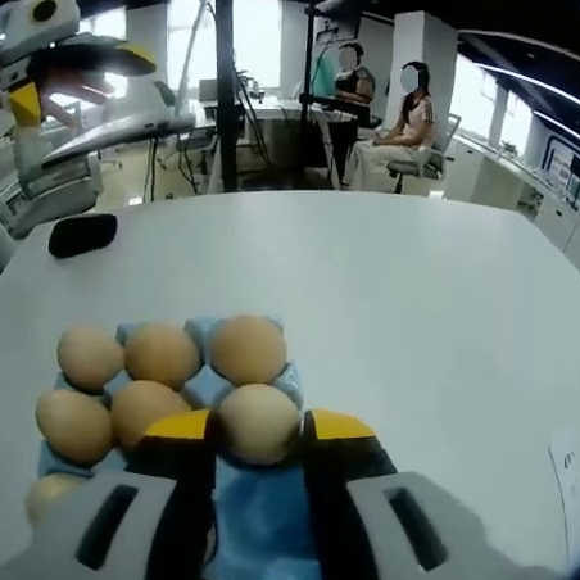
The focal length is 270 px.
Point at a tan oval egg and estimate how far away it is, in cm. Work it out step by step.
Position in the image: (249, 350)
Opposite edges: (211, 350), (286, 350)
Span in the image = 286 - 211 = 75 px
True span: about 4.0 cm
Distance = focal length * true span / span in the image = 270 * 4.0 / 75 = 14.4 cm
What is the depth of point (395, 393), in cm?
16.1
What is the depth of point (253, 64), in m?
2.904
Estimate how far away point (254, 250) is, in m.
0.278
